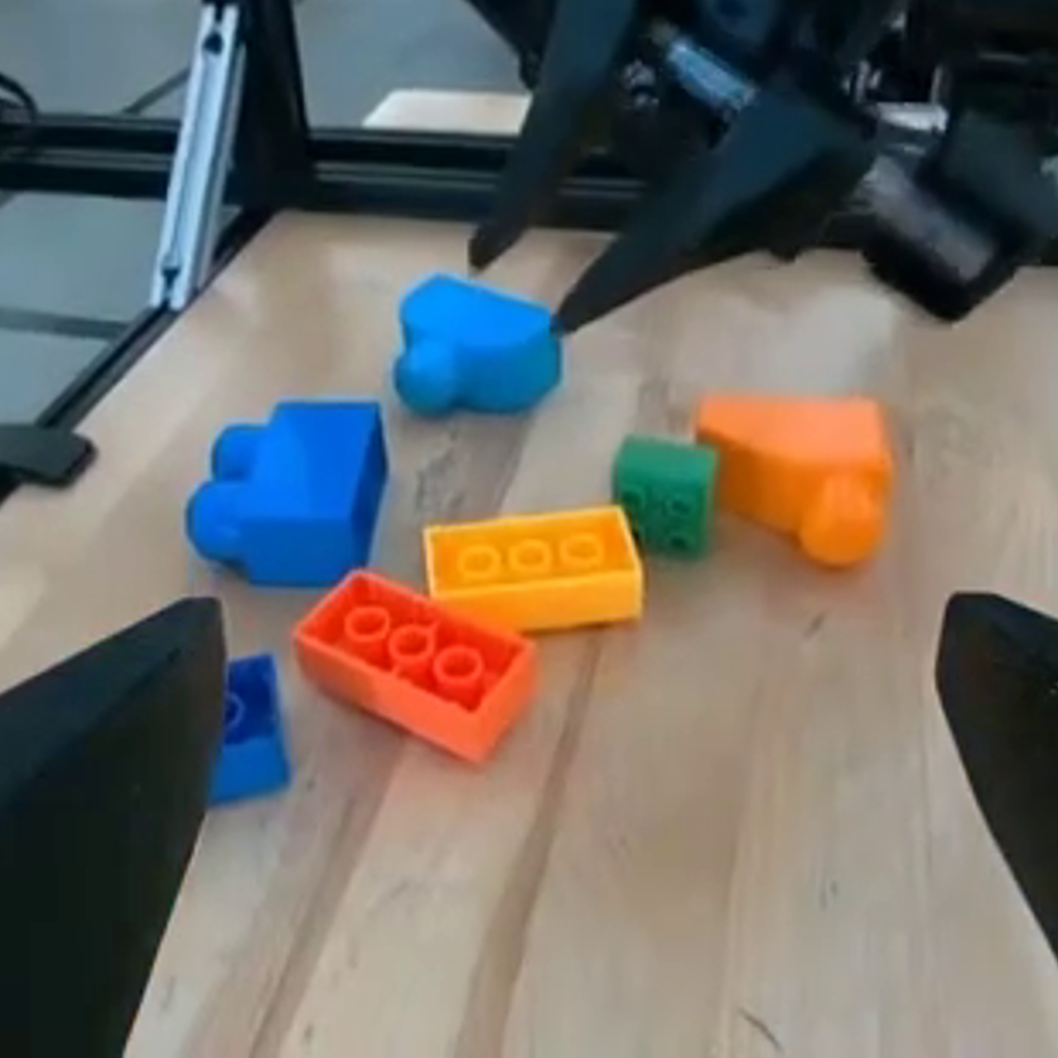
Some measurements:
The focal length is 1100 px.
Q: Which side of the yellow brick near 537,561 is the inner side, facing the blue brick near 302,489, in the image, right or left?
A: left
Q: Sweeping the blue brick near 302,489 away from the yellow brick near 537,561 means moving it which way in the image, left or right?
A: left
